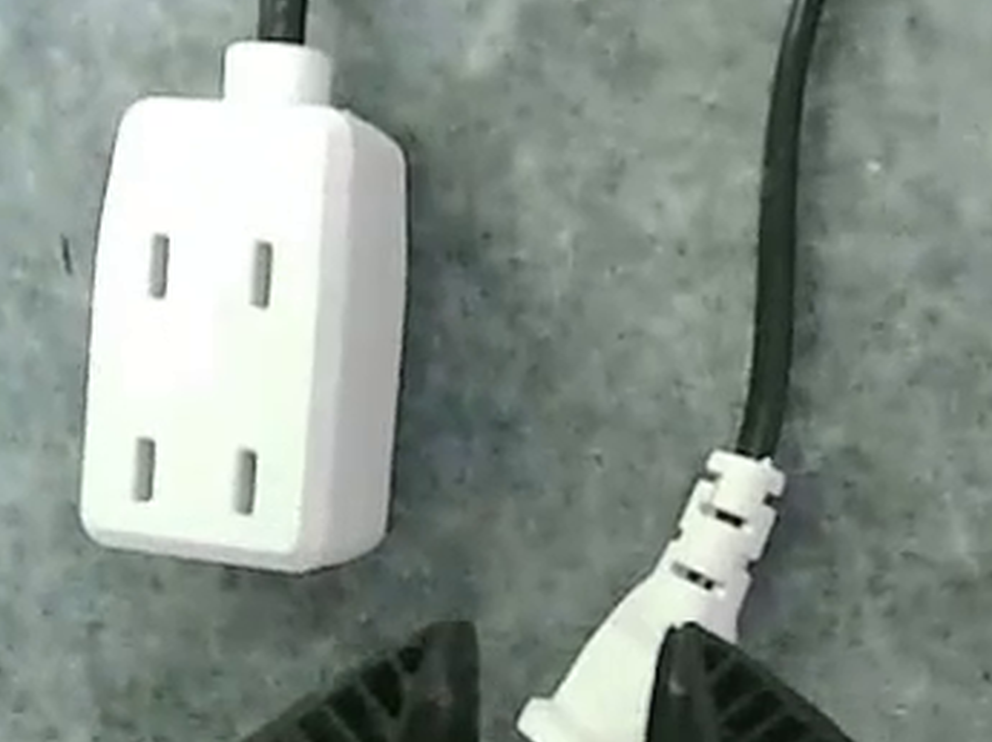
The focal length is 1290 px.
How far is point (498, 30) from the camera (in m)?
0.147
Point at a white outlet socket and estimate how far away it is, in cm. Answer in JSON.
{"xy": [248, 335], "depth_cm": 13.5}
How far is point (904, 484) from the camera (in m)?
0.139
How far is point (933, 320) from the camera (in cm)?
13.7
